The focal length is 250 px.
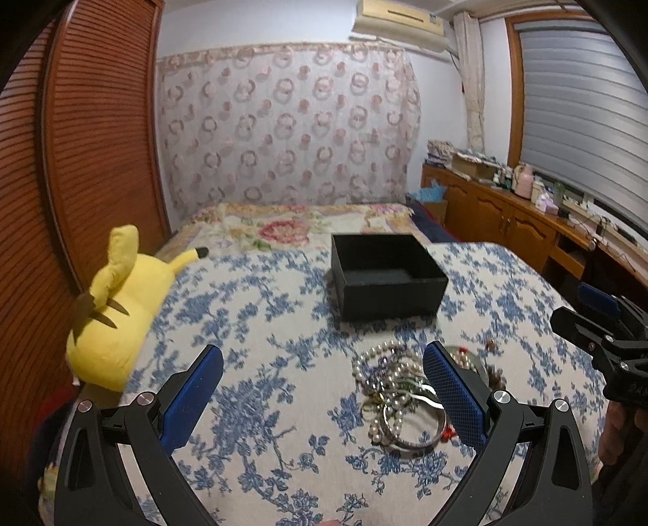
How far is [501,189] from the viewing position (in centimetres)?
139.1

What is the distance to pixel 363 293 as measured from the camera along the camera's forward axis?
267 millimetres

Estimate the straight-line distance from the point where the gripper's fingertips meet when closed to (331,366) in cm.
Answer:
12.4

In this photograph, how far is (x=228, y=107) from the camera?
160.4 centimetres

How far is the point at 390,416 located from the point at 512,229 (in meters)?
1.563

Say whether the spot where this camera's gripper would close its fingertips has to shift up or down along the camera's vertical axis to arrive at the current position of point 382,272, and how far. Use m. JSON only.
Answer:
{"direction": "up", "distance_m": 0.038}

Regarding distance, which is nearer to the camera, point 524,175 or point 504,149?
point 524,175

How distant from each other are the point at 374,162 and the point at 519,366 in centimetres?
216.3

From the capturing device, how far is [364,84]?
1654 mm

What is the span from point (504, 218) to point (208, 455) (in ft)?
5.738

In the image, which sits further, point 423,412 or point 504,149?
point 504,149

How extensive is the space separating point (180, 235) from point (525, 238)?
1.905 metres

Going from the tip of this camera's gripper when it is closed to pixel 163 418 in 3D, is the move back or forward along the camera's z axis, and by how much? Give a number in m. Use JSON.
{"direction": "back", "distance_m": 0.074}

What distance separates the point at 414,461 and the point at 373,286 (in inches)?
7.10

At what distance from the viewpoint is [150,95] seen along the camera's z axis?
29.82 inches

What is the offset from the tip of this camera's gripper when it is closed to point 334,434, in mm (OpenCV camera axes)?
(9, 98, 47)

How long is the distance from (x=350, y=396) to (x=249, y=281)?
226mm

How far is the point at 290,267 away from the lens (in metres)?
0.394

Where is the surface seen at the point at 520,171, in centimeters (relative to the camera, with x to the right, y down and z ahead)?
(137.8, -72.7, 122.9)

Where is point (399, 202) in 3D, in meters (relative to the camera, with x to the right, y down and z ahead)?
(0.724, -0.703, 2.249)

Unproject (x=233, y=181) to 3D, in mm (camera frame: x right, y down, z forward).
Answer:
(-779, -814, 1958)

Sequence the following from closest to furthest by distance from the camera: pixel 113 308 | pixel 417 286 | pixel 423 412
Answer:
pixel 423 412 < pixel 417 286 < pixel 113 308

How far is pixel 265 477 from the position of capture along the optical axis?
0.467 ft

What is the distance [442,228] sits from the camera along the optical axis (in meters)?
1.262

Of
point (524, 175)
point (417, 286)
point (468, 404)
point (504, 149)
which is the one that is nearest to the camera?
point (468, 404)

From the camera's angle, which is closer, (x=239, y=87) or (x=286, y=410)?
(x=286, y=410)

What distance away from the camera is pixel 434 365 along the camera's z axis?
0.097 meters
